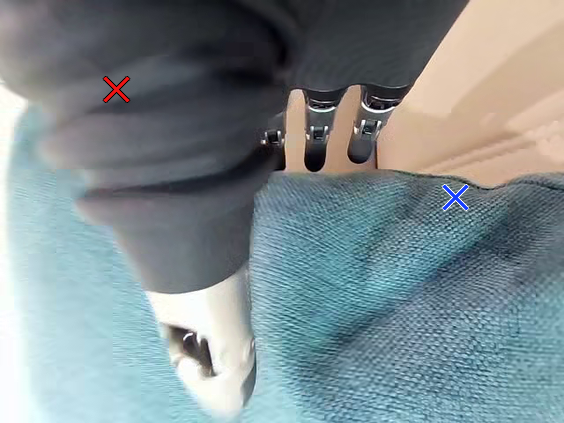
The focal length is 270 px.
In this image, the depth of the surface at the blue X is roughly 9 cm.
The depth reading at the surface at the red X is 4 cm.
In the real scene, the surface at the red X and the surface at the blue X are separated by 10 cm, point to point.
